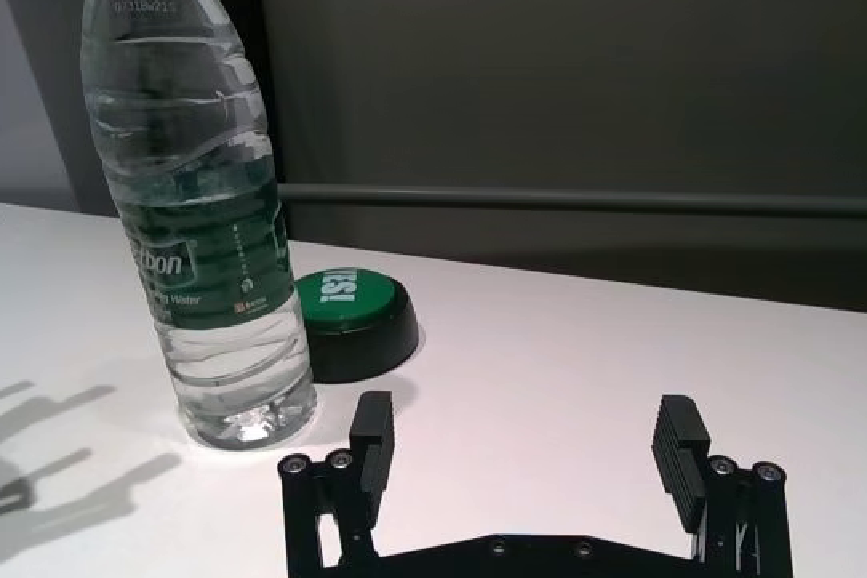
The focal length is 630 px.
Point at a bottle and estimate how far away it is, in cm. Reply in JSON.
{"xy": [168, 79], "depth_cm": 21.5}
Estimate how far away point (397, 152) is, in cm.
90.6
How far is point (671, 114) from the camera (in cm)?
82.3
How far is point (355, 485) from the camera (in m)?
0.144
